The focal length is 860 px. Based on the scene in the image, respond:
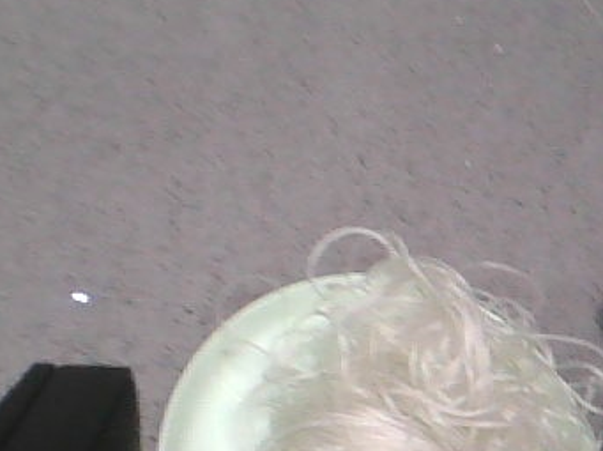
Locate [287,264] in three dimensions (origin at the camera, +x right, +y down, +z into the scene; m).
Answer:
(-0.007, 0.020, 0.443)

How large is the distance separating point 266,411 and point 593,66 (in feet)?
1.20

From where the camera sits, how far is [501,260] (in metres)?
0.47

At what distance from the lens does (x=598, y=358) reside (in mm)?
434

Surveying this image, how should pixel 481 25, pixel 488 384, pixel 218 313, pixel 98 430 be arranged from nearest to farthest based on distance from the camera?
1. pixel 98 430
2. pixel 488 384
3. pixel 218 313
4. pixel 481 25

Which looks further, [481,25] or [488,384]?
[481,25]

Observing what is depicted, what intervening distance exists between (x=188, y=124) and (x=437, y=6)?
224 millimetres

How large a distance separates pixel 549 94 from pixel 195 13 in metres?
0.24

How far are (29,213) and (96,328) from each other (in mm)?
76

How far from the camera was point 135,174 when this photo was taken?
466mm

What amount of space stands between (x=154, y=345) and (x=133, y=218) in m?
0.08

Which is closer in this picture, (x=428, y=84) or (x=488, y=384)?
(x=488, y=384)

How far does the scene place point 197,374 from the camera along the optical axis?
374 mm

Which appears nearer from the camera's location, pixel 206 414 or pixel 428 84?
pixel 206 414

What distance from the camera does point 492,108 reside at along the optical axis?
1.807ft

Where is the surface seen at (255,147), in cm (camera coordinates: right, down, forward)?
(-2.6, -4.4, 49.3)

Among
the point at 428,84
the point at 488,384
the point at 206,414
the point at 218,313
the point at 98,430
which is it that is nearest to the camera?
the point at 98,430

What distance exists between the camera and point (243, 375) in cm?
38.9

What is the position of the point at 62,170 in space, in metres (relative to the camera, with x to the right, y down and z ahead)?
(-0.122, -0.028, 0.460)

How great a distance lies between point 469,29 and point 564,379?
11.09 inches

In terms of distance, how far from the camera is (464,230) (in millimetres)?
477

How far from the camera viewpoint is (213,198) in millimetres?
464

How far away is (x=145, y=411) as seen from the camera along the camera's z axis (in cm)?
37.9
